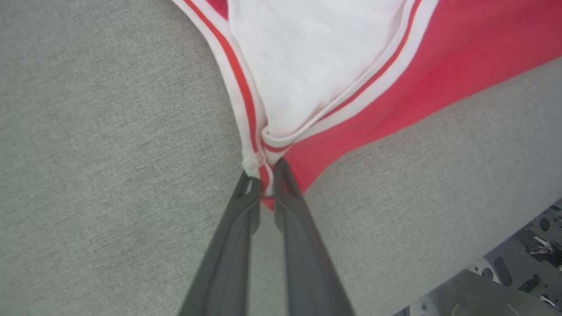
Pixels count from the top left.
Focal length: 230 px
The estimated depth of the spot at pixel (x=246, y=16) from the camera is 5.2 inches.
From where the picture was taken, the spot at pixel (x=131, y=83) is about 5.5 inches away.
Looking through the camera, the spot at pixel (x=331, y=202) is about 6.0 inches away.
